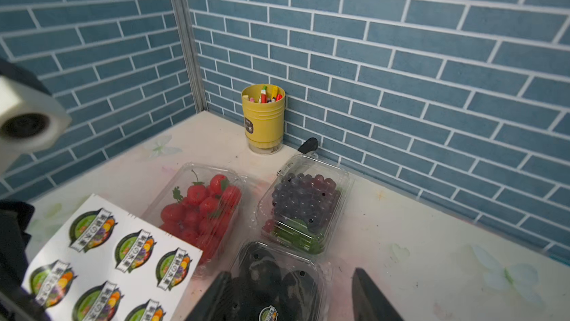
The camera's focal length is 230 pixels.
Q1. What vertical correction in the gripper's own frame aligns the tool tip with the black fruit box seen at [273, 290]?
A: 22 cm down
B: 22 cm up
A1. A

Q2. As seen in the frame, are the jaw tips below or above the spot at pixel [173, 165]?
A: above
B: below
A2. B

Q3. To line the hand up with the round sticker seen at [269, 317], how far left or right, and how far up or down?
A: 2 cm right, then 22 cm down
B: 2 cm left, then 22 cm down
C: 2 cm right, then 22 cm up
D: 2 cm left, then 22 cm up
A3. B

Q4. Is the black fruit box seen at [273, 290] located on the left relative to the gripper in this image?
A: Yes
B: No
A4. A

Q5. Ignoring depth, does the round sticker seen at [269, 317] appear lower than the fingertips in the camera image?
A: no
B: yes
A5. B

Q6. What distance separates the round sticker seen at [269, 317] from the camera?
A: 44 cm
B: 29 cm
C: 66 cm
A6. B

